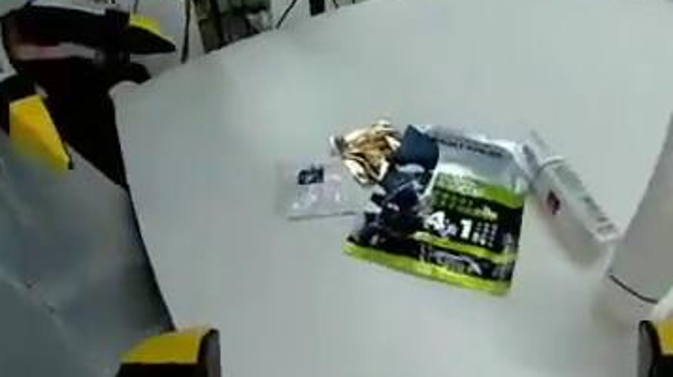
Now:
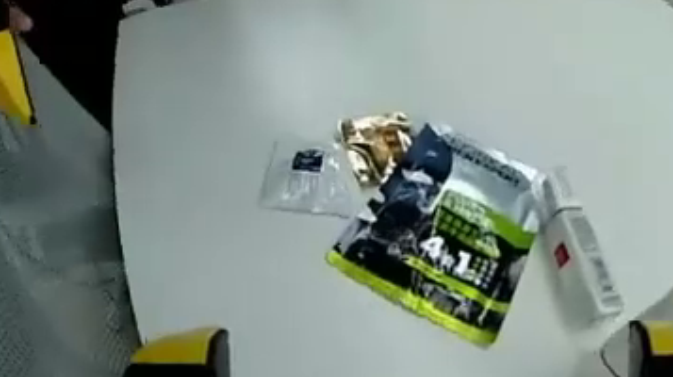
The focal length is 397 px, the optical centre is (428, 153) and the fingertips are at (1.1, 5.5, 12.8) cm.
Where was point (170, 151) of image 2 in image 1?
[186, 193]
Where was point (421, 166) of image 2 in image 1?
[411, 160]
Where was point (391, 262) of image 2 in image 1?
[401, 242]
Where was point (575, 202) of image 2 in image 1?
[556, 156]
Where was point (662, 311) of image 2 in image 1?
[643, 208]
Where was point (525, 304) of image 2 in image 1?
[529, 252]
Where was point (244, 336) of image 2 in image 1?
[275, 331]
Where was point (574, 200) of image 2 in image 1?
[554, 156]
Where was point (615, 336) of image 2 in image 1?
[617, 258]
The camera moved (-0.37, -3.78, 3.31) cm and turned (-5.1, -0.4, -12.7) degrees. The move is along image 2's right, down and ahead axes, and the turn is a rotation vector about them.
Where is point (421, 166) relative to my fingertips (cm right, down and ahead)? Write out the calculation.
Match in image 1: (411, 160)
Lens distortion: small
Without the rotation = (411, 160) rotated by (5.1, 0.4, 12.7) degrees = (416, 121)
Parallax in y = 121 - 166 = -45 px
Pixels from centre = 121 - 153 = -32 px
Depth = (focal length * move down - pixels from centre * move ahead) / parallax = (397 * (-3.78) - (-32) * 3.31) / (-45) = (-1500.66 - (-105.92)) / (-45) = -1394.74 / (-45) = 31.0 cm
Right of the camera = (x - centre x) * depth / focal length = (421 - 428) * 31.0 / 397 = -0.5 cm
Down from the camera = (y - centre y) * depth / focal length = (166 - 153) * 31.0 / 397 = 1.0 cm
Offset = (right, down, depth) - fingertips = (-0.5, 1.0, 31.0) - (1.1, 5.5, 12.8) = (-1.6, -4.5, 18.2) cm
If I closed now, would that point be between the fingertips? no
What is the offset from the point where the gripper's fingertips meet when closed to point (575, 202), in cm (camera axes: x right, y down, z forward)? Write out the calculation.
Match in image 1: (556, 156)
Lens distortion: small
Without the rotation = (556, 156) rotated by (5.1, 0.4, 12.7) degrees = (559, 149)
Parallax in y = 149 - 202 = -53 px
Pixels from centre = 149 - 153 = -4 px
Depth = (focal length * move down - pixels from centre * move ahead) / parallax = (397 * (-3.78) - (-4) * 3.31) / (-53) = (-1500.66 - (-13.24)) / (-53) = -1487.42 / (-53) = 28.1 cm
Right of the camera ~ 11.0 cm
Down from the camera ~ 3.6 cm
Offset = (right, down, depth) - fingertips = (11.0, 3.6, 28.1) - (1.1, 5.5, 12.8) = (9.9, -1.9, 15.3) cm
If I closed now, would that point be between the fingertips? no
